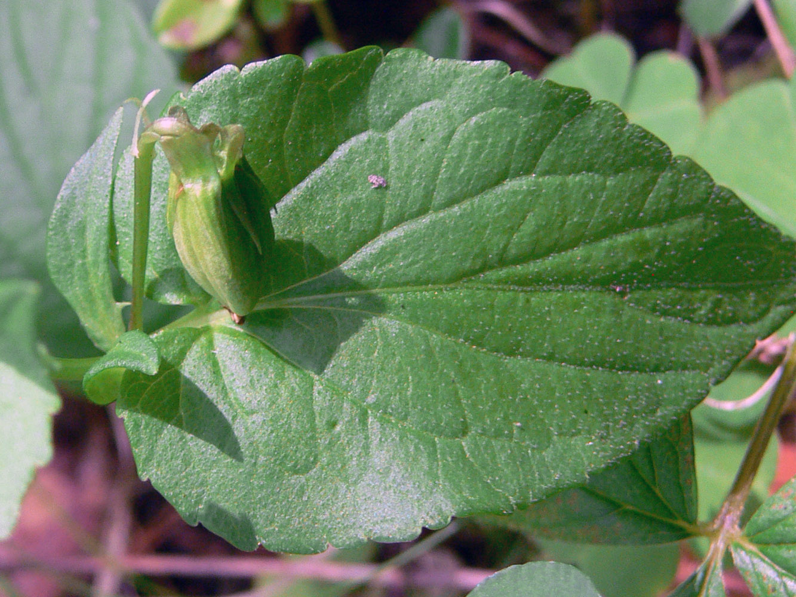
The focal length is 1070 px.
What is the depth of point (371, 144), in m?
0.06
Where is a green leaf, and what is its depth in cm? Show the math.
Position in the image: (88, 240)
Edge pixels: (90, 338), (116, 111)
Size in pixels = sqrt((116 - 90)^2 + (338 - 111)^2) = 228 px
Physical size: about 1.4 cm
Distance = focal length * physical size / size in pixels = 1070 * 1.4 / 228 = 6.6 cm
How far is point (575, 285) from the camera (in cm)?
6.2
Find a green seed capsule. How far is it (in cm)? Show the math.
Position in the image: (217, 210)
Edge pixels: (181, 108), (248, 312)
Size in pixels = sqrt((248 - 181)^2 + (312 - 108)^2) = 215 px
Physical size: about 1.2 cm
Distance = focal length * physical size / size in pixels = 1070 * 1.2 / 215 = 6.0 cm
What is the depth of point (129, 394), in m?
0.06
